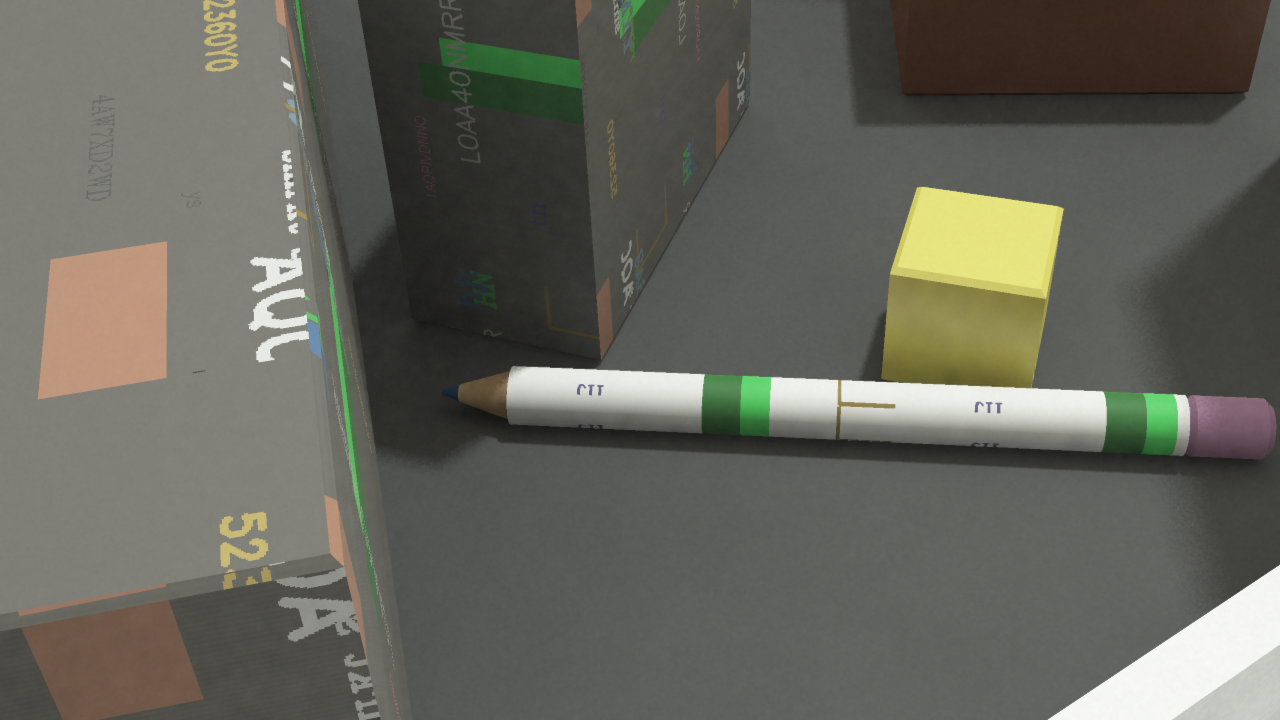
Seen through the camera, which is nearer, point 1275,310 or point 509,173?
point 509,173

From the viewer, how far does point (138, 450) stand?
12.3 centimetres

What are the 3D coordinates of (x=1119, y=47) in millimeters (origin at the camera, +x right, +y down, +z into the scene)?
(82, -53, 277)

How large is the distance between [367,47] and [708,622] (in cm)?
8.7

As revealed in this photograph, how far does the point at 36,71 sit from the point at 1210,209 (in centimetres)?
17.9

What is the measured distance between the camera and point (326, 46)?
12.09 inches

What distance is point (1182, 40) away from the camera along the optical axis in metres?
0.275

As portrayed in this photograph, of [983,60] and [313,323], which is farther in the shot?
[983,60]

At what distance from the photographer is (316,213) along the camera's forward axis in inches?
6.60

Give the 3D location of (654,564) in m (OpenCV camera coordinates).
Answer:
(0.002, 0.026, 0.207)

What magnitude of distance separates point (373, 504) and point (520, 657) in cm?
2.8

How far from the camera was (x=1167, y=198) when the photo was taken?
26.1 centimetres

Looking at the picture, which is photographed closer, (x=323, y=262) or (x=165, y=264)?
(x=165, y=264)

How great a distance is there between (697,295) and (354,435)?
9.1cm

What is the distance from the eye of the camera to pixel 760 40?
303mm

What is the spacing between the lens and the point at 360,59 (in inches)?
11.93

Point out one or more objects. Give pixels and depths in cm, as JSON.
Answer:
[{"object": "cube", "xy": [970, 290], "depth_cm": 21.5}]

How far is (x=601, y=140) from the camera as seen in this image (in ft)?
0.709
